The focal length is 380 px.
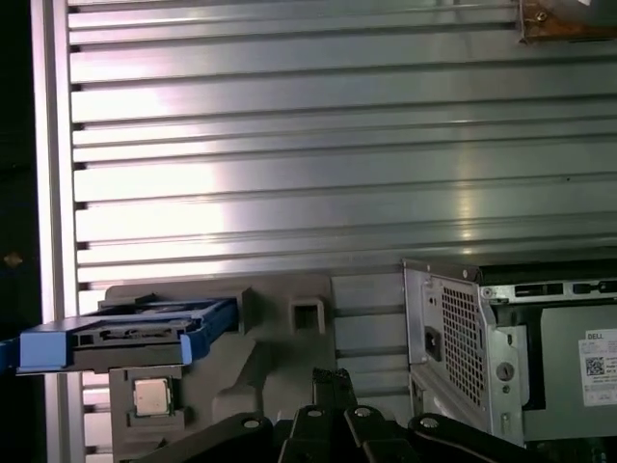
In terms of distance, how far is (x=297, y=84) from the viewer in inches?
14.84

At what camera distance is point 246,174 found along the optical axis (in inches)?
14.74

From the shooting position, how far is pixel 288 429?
0.112m

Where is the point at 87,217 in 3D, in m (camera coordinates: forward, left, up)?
(0.373, 0.219, 0.018)

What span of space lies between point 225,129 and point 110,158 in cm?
11.8

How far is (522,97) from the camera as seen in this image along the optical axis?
378 mm

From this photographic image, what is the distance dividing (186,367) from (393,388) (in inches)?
7.85

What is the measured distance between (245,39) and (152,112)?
0.118 meters

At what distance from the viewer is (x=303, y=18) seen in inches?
14.89

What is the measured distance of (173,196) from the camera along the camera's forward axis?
374mm

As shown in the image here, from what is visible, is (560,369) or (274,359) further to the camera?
(274,359)

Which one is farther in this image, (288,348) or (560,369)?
(288,348)

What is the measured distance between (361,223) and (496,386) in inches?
7.97

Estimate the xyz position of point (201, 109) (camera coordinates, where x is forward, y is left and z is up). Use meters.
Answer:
(0.376, 0.107, 0.125)

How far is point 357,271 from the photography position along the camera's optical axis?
0.372m

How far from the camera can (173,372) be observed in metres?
0.350

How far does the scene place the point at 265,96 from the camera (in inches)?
14.82

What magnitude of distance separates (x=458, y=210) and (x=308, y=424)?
317 millimetres

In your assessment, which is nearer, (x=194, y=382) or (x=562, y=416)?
(x=562, y=416)

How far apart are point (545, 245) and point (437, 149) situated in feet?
0.470

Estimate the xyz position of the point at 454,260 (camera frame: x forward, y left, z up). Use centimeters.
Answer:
(37.3, -14.3, -2.4)
